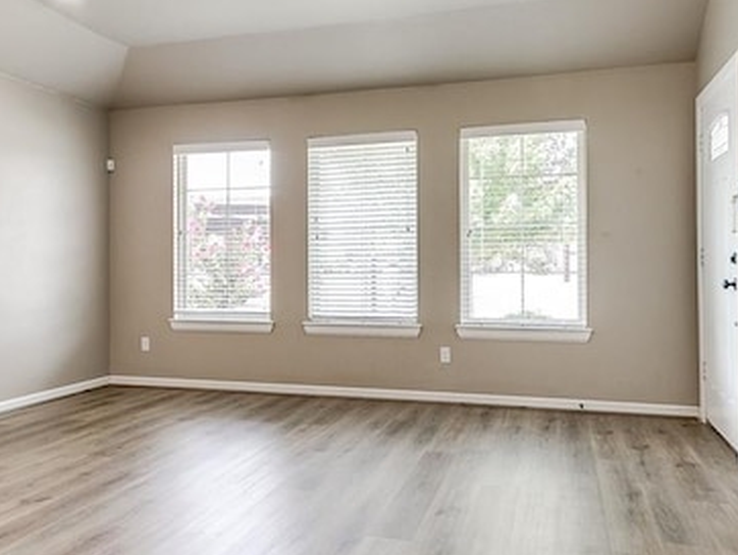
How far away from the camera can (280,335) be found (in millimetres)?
6296

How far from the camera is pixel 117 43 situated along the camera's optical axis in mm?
5648

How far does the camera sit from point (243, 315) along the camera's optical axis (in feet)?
21.0

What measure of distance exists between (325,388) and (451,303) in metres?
1.35

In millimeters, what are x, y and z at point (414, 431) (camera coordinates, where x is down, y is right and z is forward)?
(1048, 300, 4900)

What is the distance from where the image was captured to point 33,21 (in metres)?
4.83

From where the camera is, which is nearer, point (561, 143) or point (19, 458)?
point (19, 458)

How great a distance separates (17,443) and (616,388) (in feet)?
14.2

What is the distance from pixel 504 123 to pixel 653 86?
1118mm

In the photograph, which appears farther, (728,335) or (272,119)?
(272,119)

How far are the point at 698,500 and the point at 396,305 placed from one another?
295 centimetres

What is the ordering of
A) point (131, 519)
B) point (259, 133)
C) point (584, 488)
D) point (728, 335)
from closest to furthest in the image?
point (131, 519)
point (584, 488)
point (728, 335)
point (259, 133)

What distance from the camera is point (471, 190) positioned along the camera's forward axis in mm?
5879

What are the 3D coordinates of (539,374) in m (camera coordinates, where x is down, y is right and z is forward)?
(0.76, 1.33, 5.75)

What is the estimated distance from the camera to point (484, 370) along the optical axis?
19.2ft

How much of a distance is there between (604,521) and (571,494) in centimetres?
36

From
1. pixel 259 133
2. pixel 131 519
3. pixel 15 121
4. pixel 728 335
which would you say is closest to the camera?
pixel 131 519

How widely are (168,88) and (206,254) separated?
1.57m

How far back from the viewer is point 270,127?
6.28m

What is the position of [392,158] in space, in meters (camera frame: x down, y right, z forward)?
(-1.04, 0.19, 6.03)

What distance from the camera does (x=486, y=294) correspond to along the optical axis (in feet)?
19.2

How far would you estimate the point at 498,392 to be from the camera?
19.1ft
